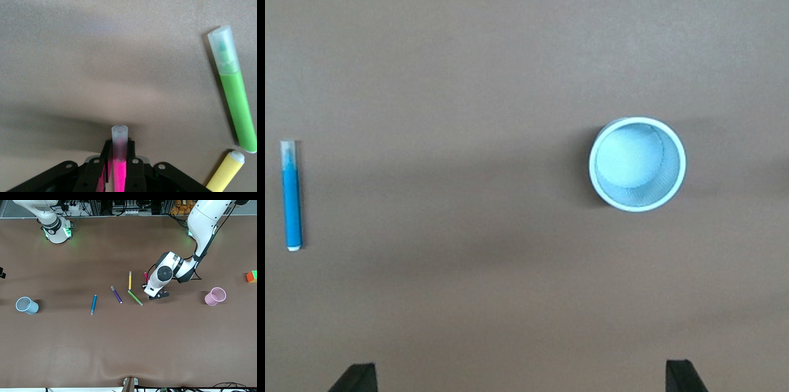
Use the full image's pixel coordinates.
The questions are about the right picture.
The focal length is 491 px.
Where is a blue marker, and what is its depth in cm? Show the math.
Position in the image: (290, 197)
Edge pixels: (287, 140), (294, 250)
Apparent size = √((294 − 287)² + (250 − 140)²) = 110 px
Real size ≈ 13.0 cm
Distance from the camera = focal length × real size ÷ apparent size = 491 × 13.0 ÷ 110 = 58.0 cm
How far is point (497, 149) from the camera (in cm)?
55.7
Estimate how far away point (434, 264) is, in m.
0.589
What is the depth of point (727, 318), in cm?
58.8
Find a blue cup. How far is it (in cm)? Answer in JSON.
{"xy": [638, 166], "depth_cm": 55.0}
